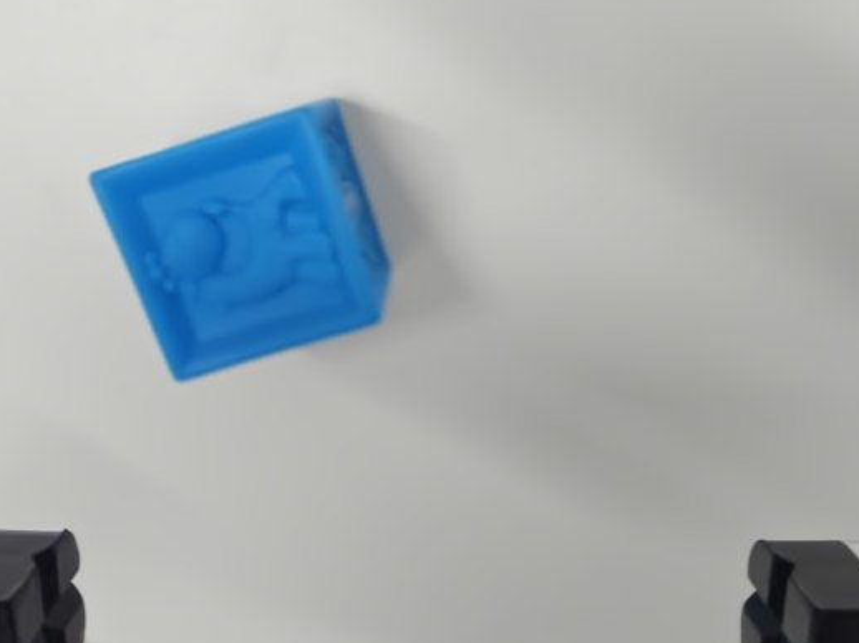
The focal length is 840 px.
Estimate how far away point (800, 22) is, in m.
0.235
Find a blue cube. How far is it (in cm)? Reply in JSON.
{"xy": [242, 226], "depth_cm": 20.1}
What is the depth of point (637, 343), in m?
0.261
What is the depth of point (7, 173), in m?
0.246
